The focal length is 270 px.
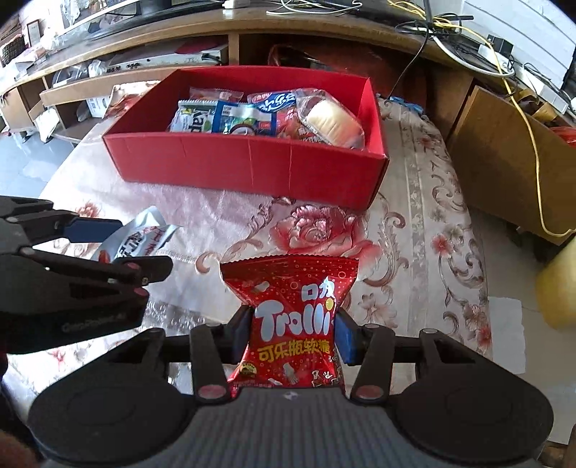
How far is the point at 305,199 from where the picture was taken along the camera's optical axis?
256 millimetres

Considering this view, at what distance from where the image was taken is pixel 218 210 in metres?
0.251

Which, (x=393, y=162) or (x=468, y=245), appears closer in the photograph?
(x=468, y=245)

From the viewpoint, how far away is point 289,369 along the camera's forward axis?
0.390 feet

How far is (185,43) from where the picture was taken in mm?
399

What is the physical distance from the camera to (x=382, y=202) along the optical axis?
263 mm

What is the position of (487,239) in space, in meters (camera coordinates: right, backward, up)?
(0.511, -0.560, 0.028)

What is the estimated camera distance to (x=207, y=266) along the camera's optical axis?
0.723ft

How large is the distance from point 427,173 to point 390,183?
61mm

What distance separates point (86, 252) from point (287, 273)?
0.728 ft

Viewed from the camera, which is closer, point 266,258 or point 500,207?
point 266,258

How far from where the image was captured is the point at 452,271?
0.224 meters

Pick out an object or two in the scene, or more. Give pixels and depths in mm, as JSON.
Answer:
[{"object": "floral tablecloth", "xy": [425, 230], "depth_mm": 247}, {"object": "red Trolli gummy bag", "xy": [292, 317], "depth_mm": 132}]

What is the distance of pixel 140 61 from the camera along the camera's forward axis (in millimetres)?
392

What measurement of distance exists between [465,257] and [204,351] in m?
0.258

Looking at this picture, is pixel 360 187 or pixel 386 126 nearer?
pixel 360 187

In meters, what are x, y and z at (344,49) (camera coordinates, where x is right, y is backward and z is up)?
(0.101, -0.395, 0.379)

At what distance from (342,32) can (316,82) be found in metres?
0.107
